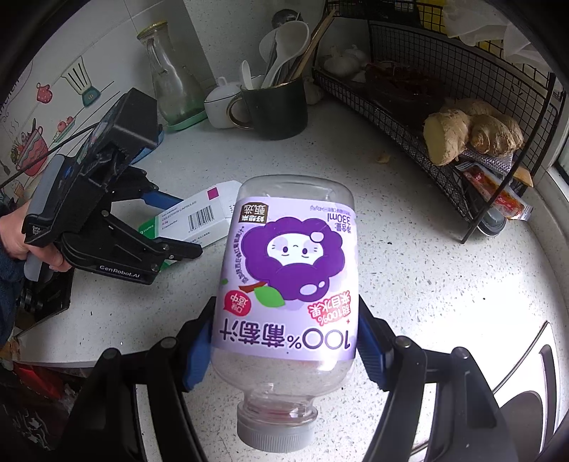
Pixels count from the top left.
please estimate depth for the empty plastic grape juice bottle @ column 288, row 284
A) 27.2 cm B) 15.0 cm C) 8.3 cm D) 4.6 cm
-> C
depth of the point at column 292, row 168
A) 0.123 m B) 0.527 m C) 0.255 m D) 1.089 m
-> C
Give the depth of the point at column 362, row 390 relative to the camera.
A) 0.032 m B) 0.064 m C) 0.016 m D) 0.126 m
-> D
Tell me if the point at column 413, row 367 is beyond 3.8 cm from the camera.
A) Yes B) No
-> A
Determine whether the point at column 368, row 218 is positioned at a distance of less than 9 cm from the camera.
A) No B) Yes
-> A
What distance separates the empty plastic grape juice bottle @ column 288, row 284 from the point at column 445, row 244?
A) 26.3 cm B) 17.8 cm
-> B
